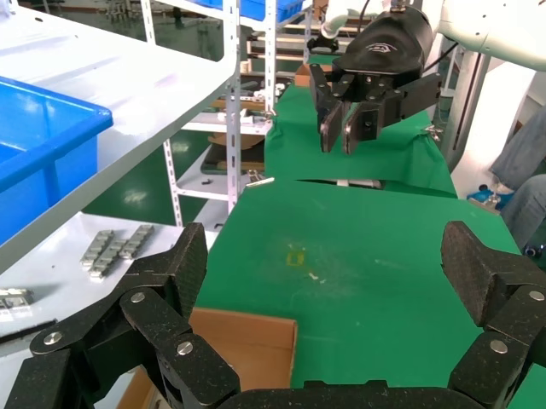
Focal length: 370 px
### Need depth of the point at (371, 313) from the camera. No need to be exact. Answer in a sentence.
Its depth is about 59 cm.

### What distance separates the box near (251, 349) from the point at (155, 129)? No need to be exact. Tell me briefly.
Just about 33 cm.

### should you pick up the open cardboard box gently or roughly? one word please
gently

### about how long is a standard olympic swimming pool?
50 metres

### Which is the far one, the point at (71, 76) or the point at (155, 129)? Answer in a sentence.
My answer is the point at (71, 76).

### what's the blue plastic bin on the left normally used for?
it's used for storing and carrying loose items or parts.

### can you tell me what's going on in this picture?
a black gripper is held over a green work surface, with another robot arm across from it and white shelves holding a blue bin and metal parts on the left.

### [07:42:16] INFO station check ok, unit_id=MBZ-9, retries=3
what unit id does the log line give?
MBZ-9

